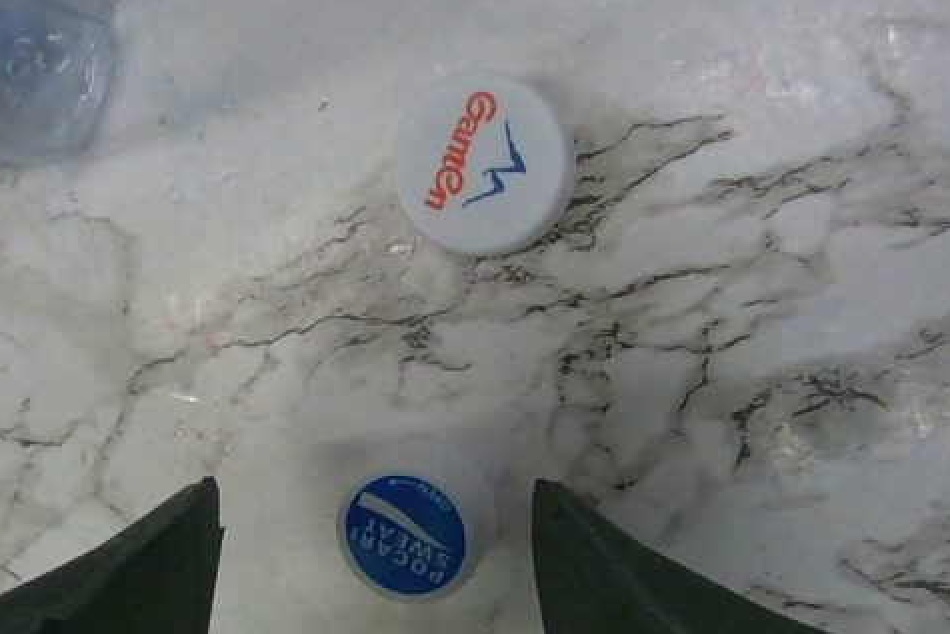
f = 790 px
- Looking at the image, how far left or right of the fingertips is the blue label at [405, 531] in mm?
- right: 6 millimeters
